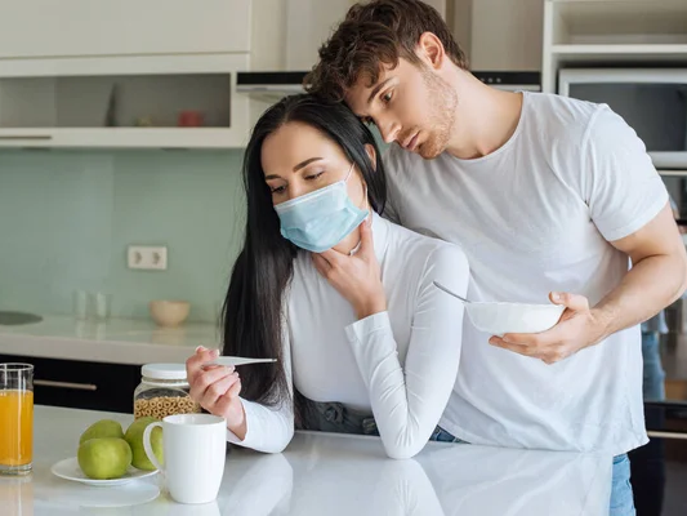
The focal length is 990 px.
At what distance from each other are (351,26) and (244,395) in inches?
25.3

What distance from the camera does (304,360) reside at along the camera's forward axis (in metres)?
1.62

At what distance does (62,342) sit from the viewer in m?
2.96

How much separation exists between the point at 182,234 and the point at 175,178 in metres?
0.20

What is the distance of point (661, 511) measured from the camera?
265 cm

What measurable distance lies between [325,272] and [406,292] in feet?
0.45

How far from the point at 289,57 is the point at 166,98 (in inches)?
16.8

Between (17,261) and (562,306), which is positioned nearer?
(562,306)

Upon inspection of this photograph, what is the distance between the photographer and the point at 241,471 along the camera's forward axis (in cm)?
144

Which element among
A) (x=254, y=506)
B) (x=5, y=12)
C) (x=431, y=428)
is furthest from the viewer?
(x=5, y=12)

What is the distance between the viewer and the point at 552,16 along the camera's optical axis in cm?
269

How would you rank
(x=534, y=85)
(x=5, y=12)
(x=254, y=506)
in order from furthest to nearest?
(x=5, y=12) > (x=534, y=85) > (x=254, y=506)

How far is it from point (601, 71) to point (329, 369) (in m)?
1.46

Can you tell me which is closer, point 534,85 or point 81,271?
point 534,85

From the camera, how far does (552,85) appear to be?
108 inches

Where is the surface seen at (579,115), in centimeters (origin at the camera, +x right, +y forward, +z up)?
(40, 166, 24)

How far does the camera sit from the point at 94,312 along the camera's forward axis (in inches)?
140

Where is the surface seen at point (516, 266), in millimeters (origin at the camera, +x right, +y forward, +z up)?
(297, 1697, -14)

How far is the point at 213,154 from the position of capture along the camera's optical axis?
346 centimetres

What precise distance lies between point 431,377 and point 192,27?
1.84 meters

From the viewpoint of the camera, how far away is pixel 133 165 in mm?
3566

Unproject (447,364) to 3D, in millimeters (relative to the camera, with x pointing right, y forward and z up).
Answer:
(162, 1534, -165)

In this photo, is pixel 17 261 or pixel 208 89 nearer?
pixel 208 89
